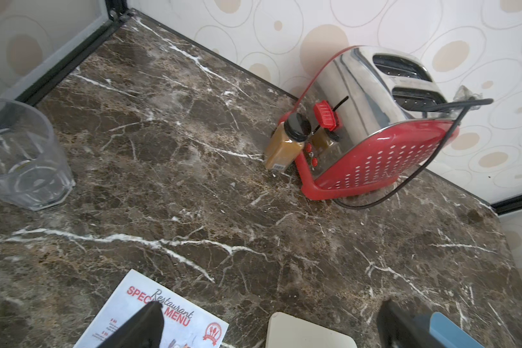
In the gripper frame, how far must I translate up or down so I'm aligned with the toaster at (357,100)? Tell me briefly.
5.9 cm up in the tool frame.

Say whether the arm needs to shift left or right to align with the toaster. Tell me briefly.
Right, as far as I can tell.

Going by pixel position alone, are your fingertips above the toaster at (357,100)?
No.

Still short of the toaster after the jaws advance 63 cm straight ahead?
no

